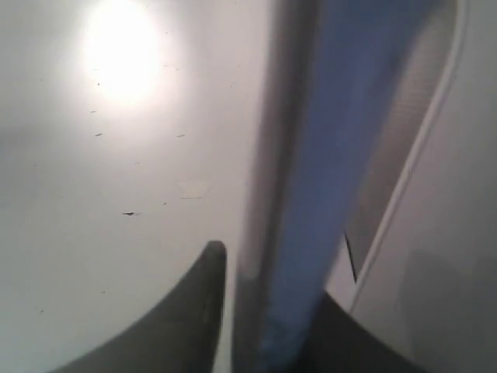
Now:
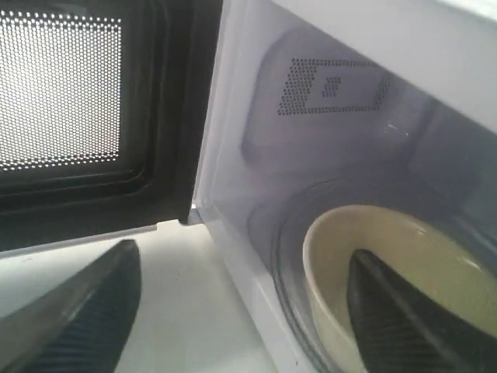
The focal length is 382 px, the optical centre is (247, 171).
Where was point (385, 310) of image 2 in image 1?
on the gripper
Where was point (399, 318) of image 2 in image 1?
on the gripper
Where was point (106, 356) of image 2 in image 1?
on the gripper
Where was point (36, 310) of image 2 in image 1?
on the gripper
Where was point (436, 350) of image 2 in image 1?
on the gripper
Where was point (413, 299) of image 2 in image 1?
on the gripper
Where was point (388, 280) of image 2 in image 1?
on the gripper
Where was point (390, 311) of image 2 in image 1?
on the gripper
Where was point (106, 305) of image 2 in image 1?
on the gripper
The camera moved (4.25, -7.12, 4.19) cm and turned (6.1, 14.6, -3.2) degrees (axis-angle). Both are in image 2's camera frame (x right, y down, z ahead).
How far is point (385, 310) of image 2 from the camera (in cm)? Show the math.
Match in image 1: it moves with the camera, so can't triangulate
Depth ≈ 9.3 cm
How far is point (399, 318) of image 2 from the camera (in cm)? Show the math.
Match in image 1: it moves with the camera, so can't triangulate
Depth ≈ 8.6 cm
